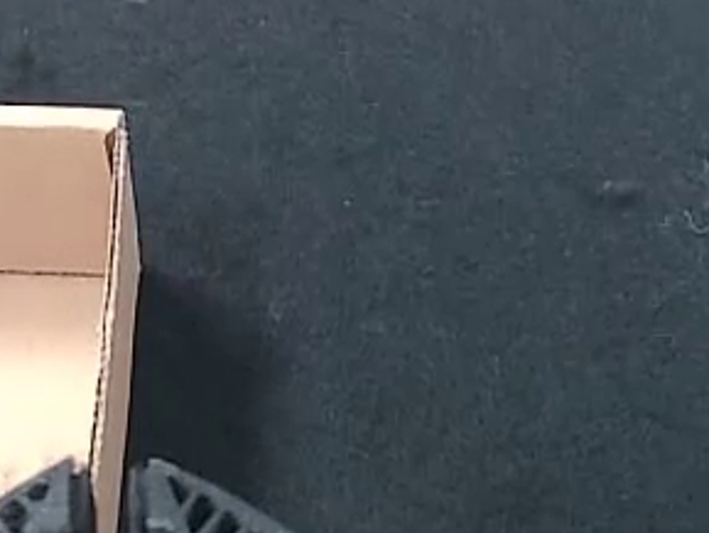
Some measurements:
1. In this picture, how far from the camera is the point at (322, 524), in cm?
22.6
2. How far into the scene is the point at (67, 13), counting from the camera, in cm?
29.8
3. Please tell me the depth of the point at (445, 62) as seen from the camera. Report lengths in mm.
294
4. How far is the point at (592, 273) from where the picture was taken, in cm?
26.2
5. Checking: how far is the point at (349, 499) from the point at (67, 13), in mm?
156
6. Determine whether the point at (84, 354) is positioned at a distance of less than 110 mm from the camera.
No
